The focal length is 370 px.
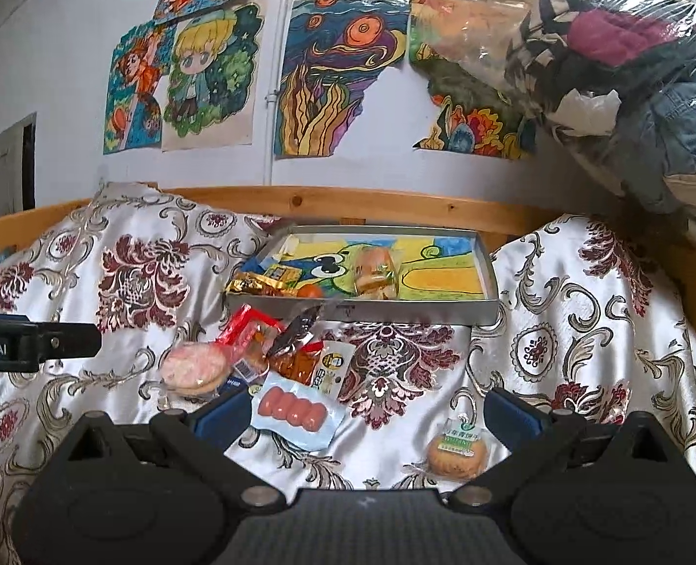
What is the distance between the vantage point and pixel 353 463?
0.932 feet

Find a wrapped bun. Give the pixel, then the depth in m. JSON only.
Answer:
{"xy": [375, 273], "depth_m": 0.439}

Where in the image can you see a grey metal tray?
(488,276)

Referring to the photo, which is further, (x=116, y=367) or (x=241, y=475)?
(x=116, y=367)

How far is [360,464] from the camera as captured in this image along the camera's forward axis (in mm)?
282

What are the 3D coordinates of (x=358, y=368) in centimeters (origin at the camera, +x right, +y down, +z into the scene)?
(1.1, 9.2, 38.0)

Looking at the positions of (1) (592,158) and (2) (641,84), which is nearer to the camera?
(2) (641,84)

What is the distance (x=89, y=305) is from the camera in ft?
1.321

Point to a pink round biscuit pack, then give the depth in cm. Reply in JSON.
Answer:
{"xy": [192, 369], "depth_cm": 33.9}

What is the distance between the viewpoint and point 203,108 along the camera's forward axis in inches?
28.75

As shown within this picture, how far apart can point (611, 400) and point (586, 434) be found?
0.692 ft

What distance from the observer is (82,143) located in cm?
83.5

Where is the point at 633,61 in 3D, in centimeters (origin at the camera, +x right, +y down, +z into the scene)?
(32.0, -26.3, 26.0)

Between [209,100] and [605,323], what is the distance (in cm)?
85.4

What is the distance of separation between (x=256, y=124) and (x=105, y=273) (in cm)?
45.5

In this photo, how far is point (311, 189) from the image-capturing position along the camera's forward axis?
66.4 cm

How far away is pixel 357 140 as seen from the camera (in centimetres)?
68.7

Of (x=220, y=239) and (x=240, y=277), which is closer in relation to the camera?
(x=240, y=277)

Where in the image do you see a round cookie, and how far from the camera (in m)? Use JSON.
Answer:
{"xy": [456, 452], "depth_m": 0.258}

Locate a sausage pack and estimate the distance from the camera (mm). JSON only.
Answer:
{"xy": [293, 408], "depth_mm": 326}

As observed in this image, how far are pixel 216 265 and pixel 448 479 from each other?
43.9 centimetres

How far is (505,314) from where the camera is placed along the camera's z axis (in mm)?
417

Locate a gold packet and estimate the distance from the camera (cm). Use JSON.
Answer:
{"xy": [253, 283], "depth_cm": 48.1}
